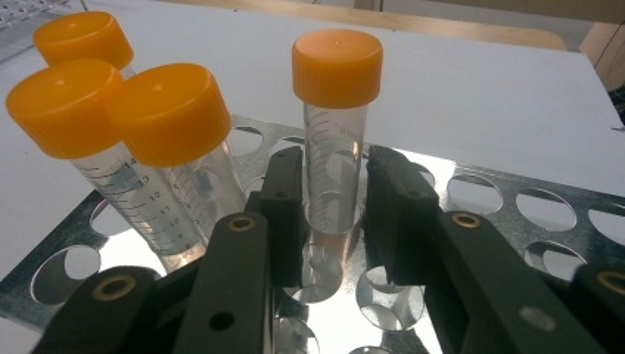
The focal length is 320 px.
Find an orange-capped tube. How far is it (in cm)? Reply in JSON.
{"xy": [168, 111], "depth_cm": 5.6}
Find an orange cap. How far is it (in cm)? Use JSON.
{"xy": [55, 102], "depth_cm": 5.9}
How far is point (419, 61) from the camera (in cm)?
32.0
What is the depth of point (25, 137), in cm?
24.7
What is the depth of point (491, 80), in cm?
29.6
